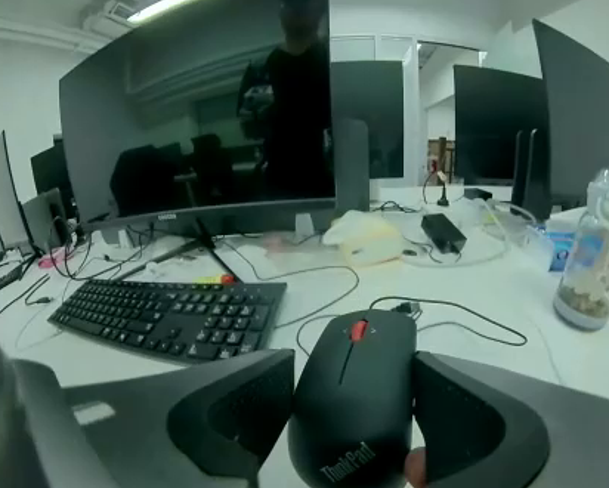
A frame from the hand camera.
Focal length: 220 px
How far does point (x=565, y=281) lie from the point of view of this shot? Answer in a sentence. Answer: Point (x=565, y=281) sits 14.6 cm from the camera.
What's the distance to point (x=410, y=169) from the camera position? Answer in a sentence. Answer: The z-distance from the camera to point (x=410, y=169) is 252.7 cm.
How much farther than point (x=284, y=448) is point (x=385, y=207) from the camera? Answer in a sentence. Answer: Point (x=385, y=207) is farther from the camera than point (x=284, y=448) by 49.8 cm.
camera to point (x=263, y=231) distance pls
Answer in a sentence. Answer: From the viewpoint of this photo, point (x=263, y=231) is 53.1 cm away.
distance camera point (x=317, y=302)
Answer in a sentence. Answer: The camera sees point (x=317, y=302) at a depth of 28.9 cm.
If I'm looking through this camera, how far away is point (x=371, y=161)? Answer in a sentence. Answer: The camera sees point (x=371, y=161) at a depth of 62.8 cm.
